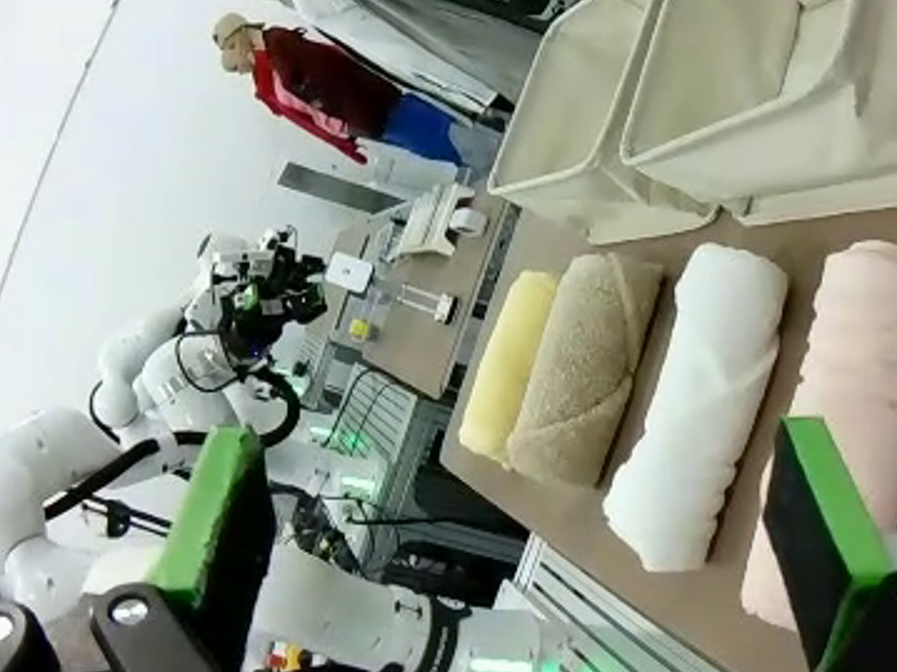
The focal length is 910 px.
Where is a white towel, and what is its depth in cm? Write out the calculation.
Pixel: (668, 495)
Endpoints: (644, 566), (749, 253)
Apparent size = √((749 − 644)² + (566 − 253)²) = 330 px
True size ≈ 22.3 cm
Distance from the camera = focal length × true size ÷ apparent size = 910 × 22.3 ÷ 330 = 61.5 cm
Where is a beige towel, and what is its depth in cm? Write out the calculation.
Pixel: (595, 333)
Endpoints: (548, 480), (621, 257)
Apparent size = √((621 − 548)² + (480 − 257)²) = 235 px
True size ≈ 20.5 cm
Distance from the camera = focal length × true size ÷ apparent size = 910 × 20.5 ÷ 235 = 79.4 cm
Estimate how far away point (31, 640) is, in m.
0.08
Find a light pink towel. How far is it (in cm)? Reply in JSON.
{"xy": [878, 308], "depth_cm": 46.0}
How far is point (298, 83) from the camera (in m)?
4.43
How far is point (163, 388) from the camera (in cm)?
117.9
